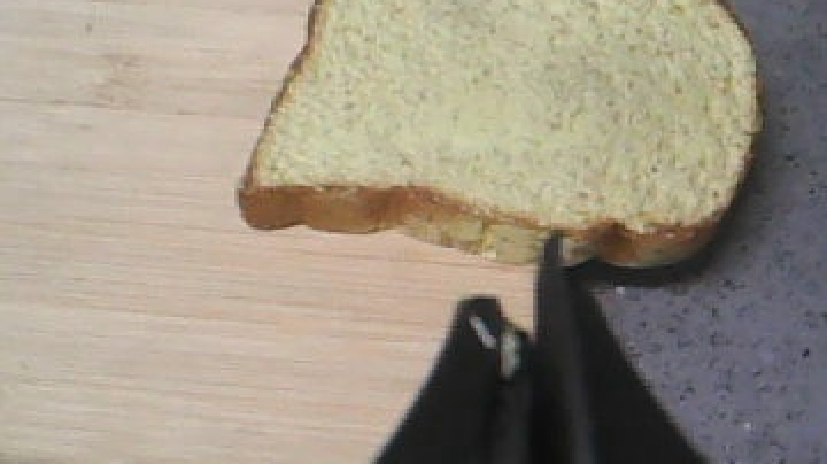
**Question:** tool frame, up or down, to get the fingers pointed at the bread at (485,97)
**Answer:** Down

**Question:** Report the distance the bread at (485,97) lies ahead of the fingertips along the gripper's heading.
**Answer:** 21.2 cm

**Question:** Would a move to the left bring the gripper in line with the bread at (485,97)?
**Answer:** Yep

